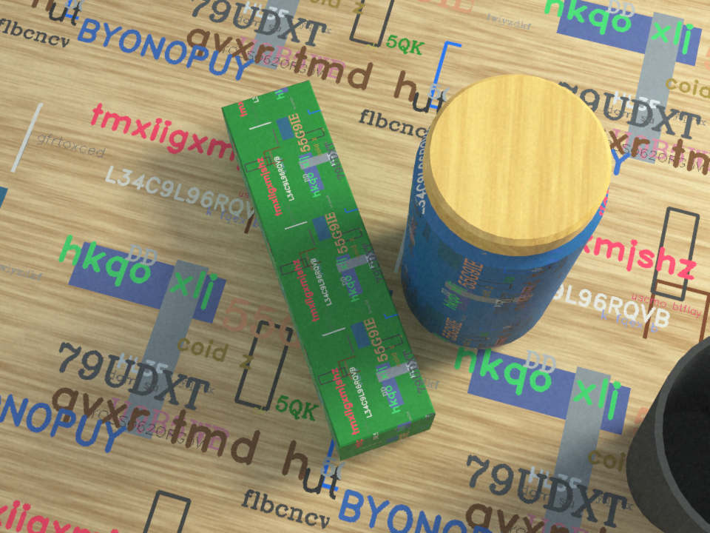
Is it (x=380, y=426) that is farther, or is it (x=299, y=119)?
(x=299, y=119)

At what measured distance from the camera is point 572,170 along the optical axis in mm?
389

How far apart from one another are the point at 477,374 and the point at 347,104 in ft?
0.53

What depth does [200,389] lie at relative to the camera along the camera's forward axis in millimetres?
516

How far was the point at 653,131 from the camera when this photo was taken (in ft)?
1.83

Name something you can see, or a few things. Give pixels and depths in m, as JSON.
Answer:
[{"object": "box", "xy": [328, 272], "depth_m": 0.490}]

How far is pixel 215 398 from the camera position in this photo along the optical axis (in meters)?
0.51

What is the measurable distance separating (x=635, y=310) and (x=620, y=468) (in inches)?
3.12

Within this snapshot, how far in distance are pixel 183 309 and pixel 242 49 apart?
0.15 m

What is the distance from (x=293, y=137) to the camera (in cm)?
51.2

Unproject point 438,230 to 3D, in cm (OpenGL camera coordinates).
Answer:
(3.2, 1.4, -40.1)

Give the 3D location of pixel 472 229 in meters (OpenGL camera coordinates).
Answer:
(0.043, 0.013, -0.383)

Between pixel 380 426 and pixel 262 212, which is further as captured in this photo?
pixel 262 212

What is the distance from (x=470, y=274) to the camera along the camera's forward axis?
0.41 meters

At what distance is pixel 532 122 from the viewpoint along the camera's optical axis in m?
0.40

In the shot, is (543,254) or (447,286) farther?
(447,286)

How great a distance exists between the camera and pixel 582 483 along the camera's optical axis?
501 millimetres

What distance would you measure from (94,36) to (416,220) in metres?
0.25
